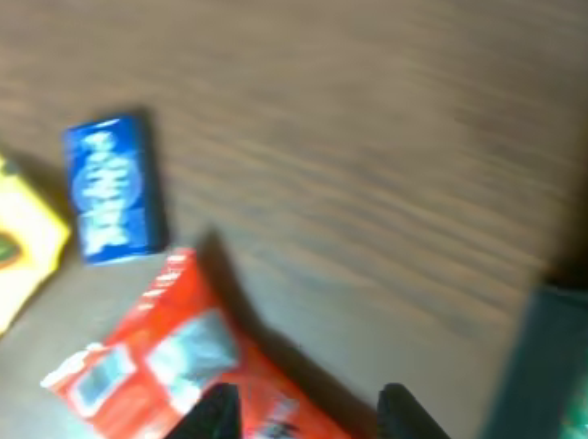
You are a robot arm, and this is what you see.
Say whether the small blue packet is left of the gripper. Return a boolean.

true

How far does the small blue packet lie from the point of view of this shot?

28.3 cm

